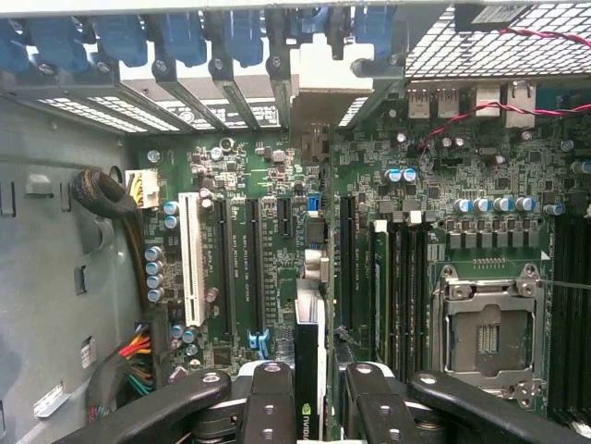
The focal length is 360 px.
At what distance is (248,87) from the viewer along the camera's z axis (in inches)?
5.63

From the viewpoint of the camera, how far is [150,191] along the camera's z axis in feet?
0.738

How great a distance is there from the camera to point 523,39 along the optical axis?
0.482 feet

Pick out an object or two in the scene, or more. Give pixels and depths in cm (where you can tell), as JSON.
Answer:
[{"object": "processor socket", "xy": [485, 338], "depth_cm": 24.6}, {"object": "gpu", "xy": [307, 362]}, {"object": "green motherboard", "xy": [241, 268], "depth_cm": 24.4}]

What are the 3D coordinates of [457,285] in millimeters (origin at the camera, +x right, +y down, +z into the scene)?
(108, 39, 240)

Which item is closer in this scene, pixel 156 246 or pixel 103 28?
pixel 103 28

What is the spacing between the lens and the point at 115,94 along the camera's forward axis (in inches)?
5.48

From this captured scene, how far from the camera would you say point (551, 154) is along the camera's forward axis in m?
0.237

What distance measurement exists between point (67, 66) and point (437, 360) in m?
0.259

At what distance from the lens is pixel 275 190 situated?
0.788 feet

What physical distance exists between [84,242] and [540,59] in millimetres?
246

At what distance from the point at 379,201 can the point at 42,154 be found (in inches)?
7.28

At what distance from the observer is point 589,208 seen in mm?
225

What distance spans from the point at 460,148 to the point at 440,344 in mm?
129

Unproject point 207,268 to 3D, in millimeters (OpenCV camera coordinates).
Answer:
(-59, 28, 244)

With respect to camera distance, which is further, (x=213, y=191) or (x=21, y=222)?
(x=213, y=191)

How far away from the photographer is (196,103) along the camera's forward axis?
163 millimetres
